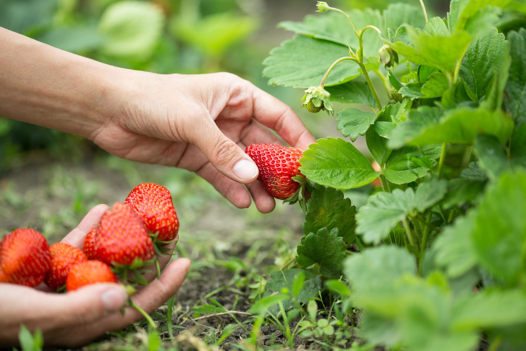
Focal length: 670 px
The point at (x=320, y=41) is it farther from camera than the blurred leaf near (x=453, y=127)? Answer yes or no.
Yes
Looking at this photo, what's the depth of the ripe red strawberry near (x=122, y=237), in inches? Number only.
17.2
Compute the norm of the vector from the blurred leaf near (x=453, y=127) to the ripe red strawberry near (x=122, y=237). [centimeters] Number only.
21.8
